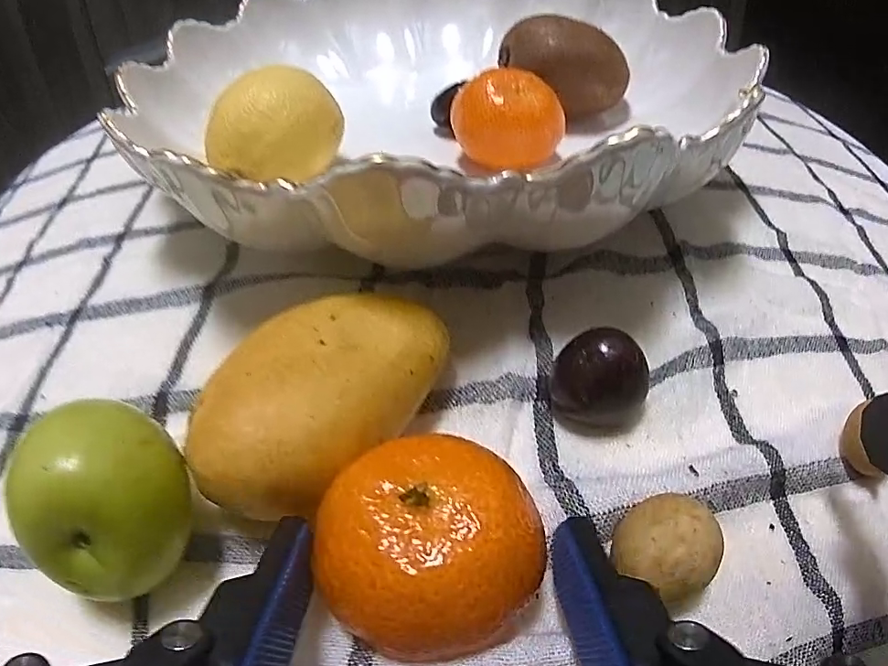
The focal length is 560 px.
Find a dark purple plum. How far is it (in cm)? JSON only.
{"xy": [598, 375], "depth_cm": 14.3}
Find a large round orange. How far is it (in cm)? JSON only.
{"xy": [429, 544], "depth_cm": 9.8}
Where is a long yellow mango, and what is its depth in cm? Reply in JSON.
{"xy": [317, 402], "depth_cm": 12.2}
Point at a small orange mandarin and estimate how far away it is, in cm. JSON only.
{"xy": [507, 119], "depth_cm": 19.7}
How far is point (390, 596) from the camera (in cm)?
9.7
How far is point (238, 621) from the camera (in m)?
0.07
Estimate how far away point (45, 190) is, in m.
0.27
